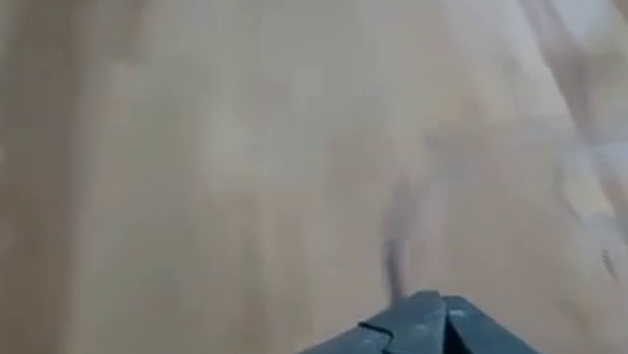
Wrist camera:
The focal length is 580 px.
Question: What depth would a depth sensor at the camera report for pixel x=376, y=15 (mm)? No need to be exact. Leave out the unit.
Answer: 325

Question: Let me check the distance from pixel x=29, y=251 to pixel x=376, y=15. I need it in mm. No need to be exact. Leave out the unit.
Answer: 207

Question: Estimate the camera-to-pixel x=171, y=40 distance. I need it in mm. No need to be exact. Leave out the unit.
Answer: 320

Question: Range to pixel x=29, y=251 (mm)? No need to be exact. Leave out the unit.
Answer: 242

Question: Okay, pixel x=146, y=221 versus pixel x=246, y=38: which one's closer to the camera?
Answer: pixel x=146, y=221

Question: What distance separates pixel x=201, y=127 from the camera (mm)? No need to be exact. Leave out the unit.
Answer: 279

